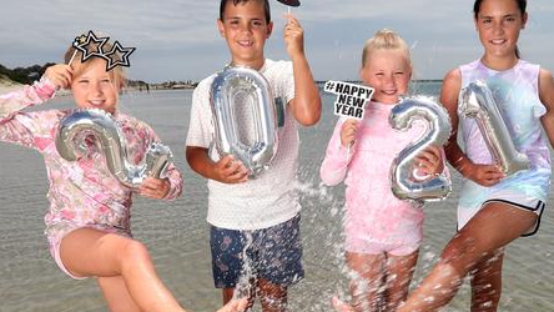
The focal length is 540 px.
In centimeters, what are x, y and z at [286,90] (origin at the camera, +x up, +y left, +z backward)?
(41, -6, -337)

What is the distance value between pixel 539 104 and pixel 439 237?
410cm

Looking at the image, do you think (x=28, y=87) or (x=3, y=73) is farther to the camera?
(x=3, y=73)

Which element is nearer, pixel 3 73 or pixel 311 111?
pixel 311 111

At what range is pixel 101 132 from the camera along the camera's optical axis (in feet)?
9.16

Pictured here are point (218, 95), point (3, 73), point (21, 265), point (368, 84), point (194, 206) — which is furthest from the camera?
point (3, 73)

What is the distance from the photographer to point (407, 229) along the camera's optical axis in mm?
3270

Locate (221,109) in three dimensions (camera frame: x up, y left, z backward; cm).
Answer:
(24, 29, -282)

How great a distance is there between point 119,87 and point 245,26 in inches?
32.4

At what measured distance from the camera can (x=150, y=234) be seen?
7.20 m

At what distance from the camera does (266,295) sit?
11.8ft

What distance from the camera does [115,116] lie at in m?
3.20

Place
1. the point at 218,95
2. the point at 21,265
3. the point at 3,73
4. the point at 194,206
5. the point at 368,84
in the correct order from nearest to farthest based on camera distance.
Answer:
the point at 218,95
the point at 368,84
the point at 21,265
the point at 194,206
the point at 3,73

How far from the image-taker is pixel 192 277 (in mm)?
5861

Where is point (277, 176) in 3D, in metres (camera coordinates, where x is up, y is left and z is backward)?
(-0.13, -0.01, -3.36)

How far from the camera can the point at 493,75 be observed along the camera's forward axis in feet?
10.1

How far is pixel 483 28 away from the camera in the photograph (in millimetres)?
3057

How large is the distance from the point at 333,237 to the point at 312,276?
1699 millimetres

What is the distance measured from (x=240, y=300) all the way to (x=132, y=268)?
1.85 feet

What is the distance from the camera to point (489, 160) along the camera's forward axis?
310cm

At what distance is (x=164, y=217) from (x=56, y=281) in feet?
7.64

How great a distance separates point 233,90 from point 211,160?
58 centimetres
